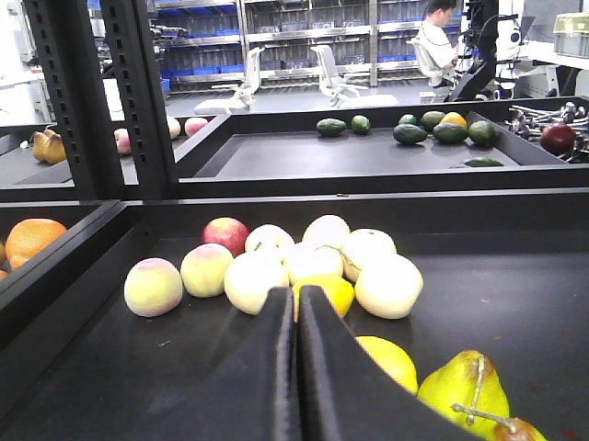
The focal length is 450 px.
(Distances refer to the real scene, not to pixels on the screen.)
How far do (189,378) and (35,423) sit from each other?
15.5cm

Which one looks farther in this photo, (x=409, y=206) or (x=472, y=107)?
(x=472, y=107)

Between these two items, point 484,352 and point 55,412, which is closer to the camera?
point 55,412

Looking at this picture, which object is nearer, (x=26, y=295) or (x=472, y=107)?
(x=26, y=295)

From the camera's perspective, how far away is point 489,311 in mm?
580

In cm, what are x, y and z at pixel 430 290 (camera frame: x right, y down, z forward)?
(19.3, 11.7, 63.4)

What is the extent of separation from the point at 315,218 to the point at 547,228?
1.286 feet

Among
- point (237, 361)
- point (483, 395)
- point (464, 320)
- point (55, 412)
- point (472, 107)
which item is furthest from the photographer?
point (472, 107)

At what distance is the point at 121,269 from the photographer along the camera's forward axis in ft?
2.466

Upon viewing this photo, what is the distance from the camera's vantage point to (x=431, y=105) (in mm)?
1517

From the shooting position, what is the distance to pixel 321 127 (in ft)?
4.859

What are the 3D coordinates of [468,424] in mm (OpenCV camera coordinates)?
(142, 175, 367)

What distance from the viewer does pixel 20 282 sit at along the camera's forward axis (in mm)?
593

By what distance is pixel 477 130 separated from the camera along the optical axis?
1255 millimetres

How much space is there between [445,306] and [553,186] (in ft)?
1.383

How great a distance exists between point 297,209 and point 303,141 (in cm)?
67.3

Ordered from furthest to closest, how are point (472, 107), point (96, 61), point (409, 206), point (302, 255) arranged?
point (472, 107) → point (96, 61) → point (409, 206) → point (302, 255)

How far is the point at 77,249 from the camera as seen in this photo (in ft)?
2.265

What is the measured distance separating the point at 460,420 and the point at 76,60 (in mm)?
822

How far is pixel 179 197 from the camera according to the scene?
93.3 centimetres

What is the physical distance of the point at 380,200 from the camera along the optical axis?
787mm

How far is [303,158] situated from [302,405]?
118.6 centimetres

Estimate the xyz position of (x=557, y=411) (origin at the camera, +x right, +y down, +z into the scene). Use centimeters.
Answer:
(25.1, 19.3, 43.1)
